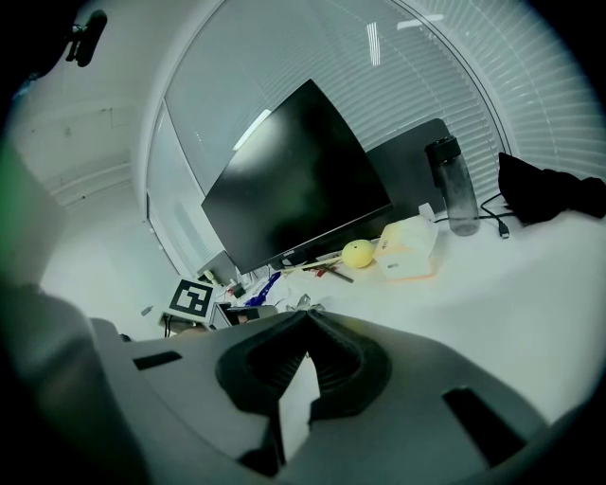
**Question:** Given the surface at (396, 271) and the yellow ball at (358, 253), return the one farther from the camera. Answer in JSON.
**Answer:** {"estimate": "yellow ball at (358, 253)"}

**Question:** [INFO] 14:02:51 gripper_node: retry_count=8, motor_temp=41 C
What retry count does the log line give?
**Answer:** 8 retries

**Question:** Under 20 cm from the camera, the surface at (291, 299)? Answer in JSON.
**Answer:** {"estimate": false}

**Question:** Give me the range from the camera to the dark monitor at (294, 180). [cm] Answer in JSON.
**Answer:** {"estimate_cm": 33.6}

**Question:** Quick one: the surface at (436, 206) or the pale box at (406, 249), which is farther out from the camera? Answer in JSON.
**Answer:** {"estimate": "surface at (436, 206)"}

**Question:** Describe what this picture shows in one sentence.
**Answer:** A fisheye view over a gripper shows a white desk with a dark monitor, a yellow round object, a pale box, a dark bottle, a black cloth-like item and a black-and-white square marker, with window blinds behind.

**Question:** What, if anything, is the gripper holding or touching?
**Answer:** It doesn't appear to be holding any object.

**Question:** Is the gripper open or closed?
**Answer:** It is hard to tell for certain from this view, as the fingertips can't be made out clearly.

